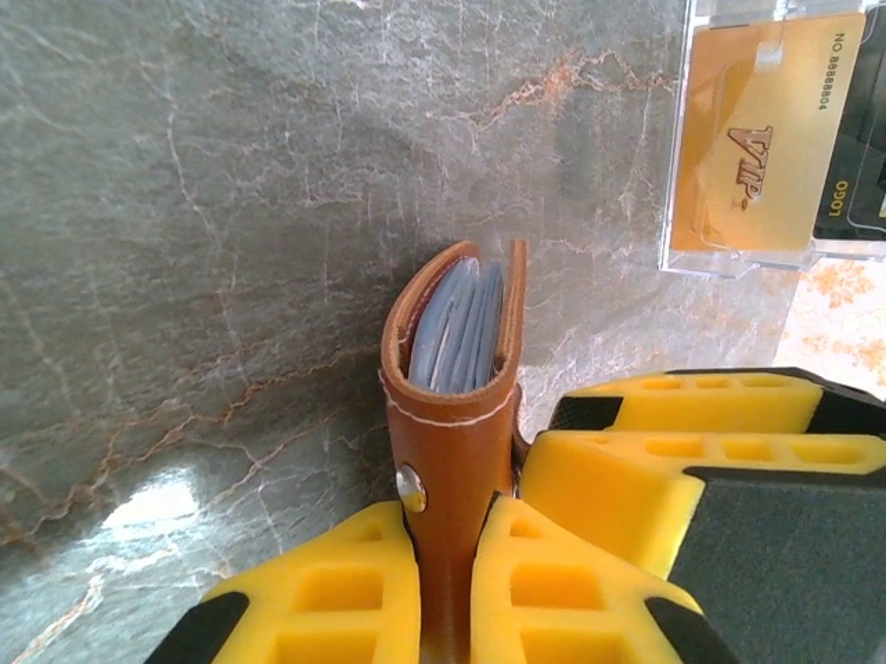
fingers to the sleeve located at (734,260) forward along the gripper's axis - 6.4 inches
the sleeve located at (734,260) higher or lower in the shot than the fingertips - Higher
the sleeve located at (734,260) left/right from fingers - Right by 5.0 inches
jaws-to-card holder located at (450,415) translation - Right by 0.0 inches / up by 1.4 inches / back by 0.6 inches
